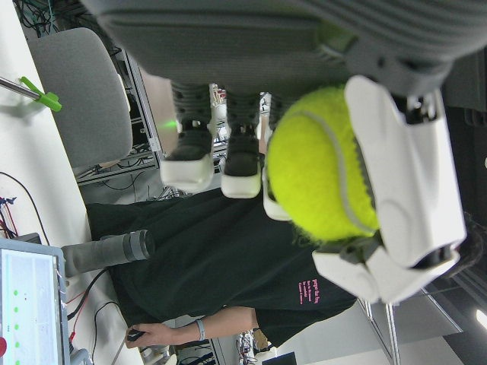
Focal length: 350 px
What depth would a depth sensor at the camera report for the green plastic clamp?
0.905 meters
